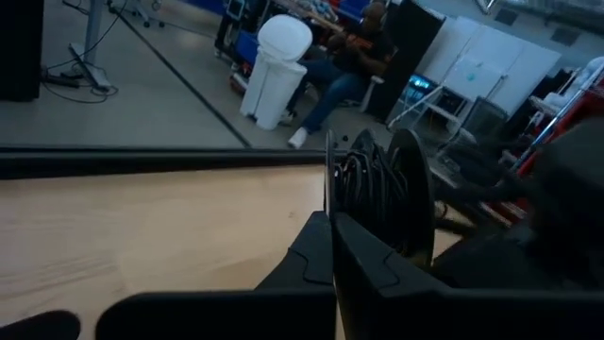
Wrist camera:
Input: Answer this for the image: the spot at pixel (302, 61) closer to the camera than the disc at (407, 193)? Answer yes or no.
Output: No.
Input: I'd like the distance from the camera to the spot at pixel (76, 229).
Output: 21.5 cm.
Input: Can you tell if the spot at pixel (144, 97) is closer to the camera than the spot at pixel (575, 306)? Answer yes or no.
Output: No.
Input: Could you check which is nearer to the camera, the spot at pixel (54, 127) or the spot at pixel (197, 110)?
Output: The spot at pixel (54, 127).
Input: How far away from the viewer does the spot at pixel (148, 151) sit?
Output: 29.9 cm.
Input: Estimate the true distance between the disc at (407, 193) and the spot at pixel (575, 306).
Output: 9.1 cm.
